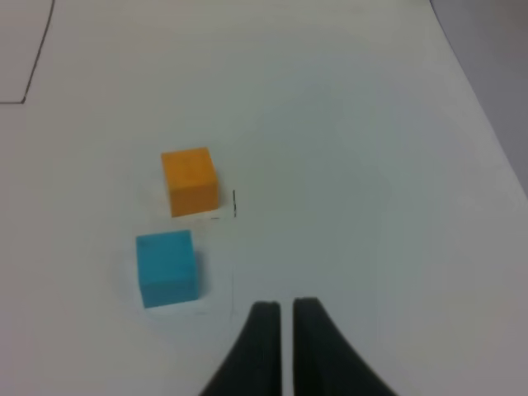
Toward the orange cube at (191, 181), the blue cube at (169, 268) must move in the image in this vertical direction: up.
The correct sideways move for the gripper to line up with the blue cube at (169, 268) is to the left.
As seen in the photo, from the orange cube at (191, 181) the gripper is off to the right.
